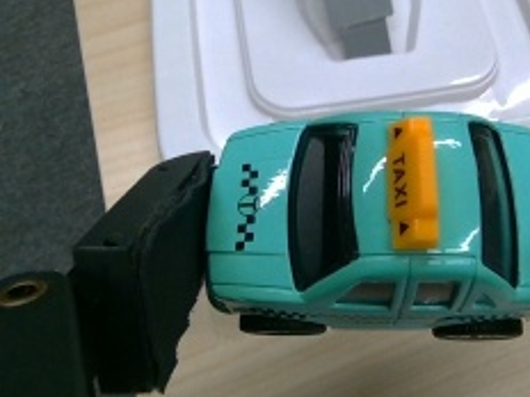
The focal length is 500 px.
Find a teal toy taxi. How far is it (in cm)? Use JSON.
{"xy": [382, 227], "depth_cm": 7.9}
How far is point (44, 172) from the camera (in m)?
0.88
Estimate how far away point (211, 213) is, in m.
0.09
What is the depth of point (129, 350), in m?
0.07
